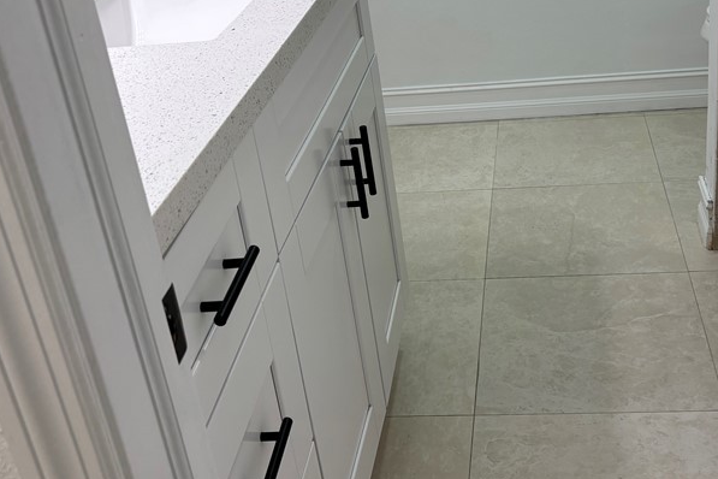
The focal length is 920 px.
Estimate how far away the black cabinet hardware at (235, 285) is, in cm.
92.2
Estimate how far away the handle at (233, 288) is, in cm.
92.2
